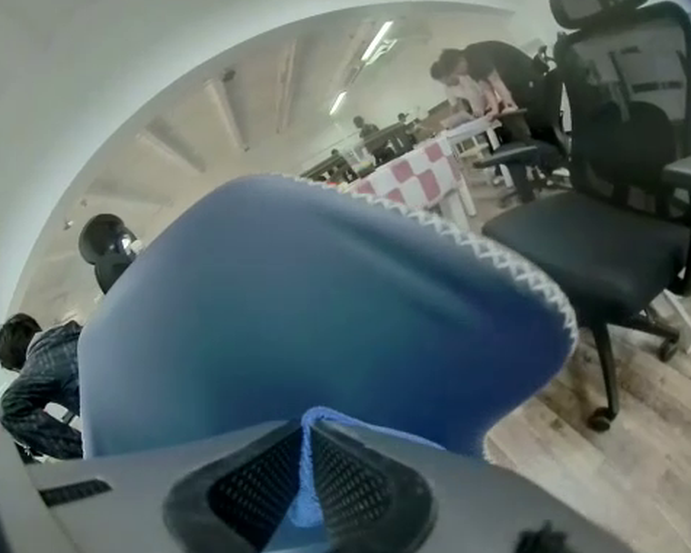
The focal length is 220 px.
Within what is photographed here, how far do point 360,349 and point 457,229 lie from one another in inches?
3.40

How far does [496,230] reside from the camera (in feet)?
1.959

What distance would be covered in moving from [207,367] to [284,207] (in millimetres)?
118

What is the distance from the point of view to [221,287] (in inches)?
4.95

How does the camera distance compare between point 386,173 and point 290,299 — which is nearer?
point 290,299

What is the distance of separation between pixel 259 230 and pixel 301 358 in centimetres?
8.5

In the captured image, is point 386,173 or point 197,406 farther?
point 386,173

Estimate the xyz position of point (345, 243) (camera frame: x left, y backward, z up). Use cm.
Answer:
(0.0, -13.1, 1.9)

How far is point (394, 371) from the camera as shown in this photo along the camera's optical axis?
0.405 ft

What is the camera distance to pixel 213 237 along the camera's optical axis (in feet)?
0.430

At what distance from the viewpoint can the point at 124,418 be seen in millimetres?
101

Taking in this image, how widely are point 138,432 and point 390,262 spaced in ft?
0.765

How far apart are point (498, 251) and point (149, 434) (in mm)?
271

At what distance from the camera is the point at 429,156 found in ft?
1.988

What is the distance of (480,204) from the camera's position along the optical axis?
2050 millimetres

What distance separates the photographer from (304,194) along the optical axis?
5.56 inches

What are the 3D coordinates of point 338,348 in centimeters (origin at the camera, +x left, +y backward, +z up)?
(0.4, -12.5, -4.2)

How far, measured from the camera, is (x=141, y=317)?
0.118 meters

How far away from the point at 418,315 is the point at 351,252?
0.173ft

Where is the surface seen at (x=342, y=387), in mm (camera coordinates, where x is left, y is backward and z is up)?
(0, -123, -67)
